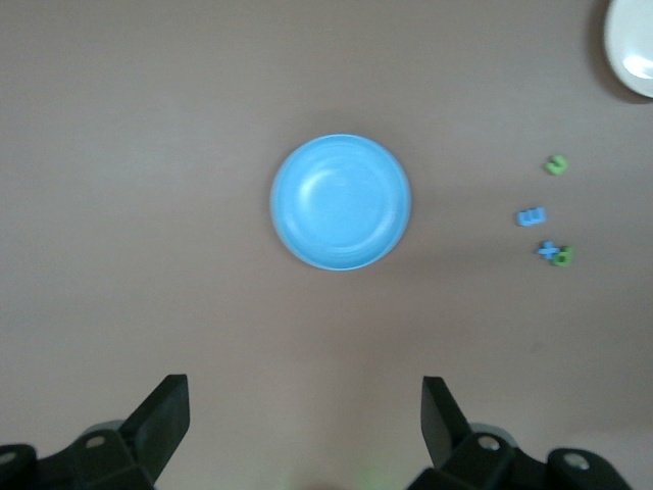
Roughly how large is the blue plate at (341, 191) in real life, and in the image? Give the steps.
Real size: about 20.3 cm
Opposite edges: (270, 202), (409, 202)
Size in the image = 409 - 270 = 139 px
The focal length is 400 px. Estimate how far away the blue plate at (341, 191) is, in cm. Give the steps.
Depth = focal length * real size / size in the image = 400 * 20.3 / 139 = 58.4 cm
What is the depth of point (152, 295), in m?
0.63
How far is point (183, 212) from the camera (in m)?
0.60
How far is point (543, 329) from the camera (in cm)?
65.7
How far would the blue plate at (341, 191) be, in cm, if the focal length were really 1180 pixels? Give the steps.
Depth = focal length * real size / size in the image = 1180 * 20.3 / 139 = 172.3 cm
